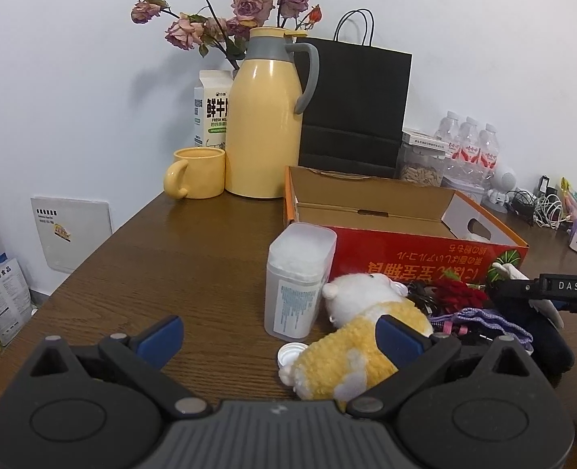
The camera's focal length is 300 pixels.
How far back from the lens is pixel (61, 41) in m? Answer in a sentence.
It's 0.610 m away.
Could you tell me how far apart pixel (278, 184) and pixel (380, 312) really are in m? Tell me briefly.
Roughly 0.378 m.
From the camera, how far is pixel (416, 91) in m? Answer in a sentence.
That's 0.658 m.
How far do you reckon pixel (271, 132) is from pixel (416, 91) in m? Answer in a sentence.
It comes to 0.439 m.
